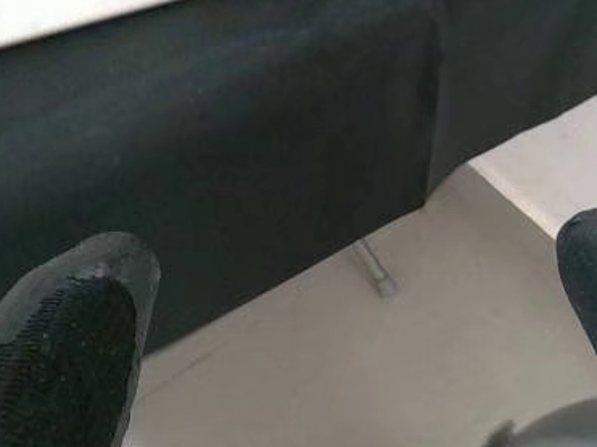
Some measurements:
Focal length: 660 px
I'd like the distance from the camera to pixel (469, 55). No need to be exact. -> Somewhere near 0.27m.
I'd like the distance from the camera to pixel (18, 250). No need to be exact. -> Somewhere near 0.19m.
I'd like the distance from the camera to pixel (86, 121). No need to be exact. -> Somewhere near 0.21m.
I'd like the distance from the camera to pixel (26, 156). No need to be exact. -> Somewhere near 0.20m.
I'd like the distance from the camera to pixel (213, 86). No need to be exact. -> Somewhere near 0.22m.
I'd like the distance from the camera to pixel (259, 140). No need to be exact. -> Somewhere near 0.22m.
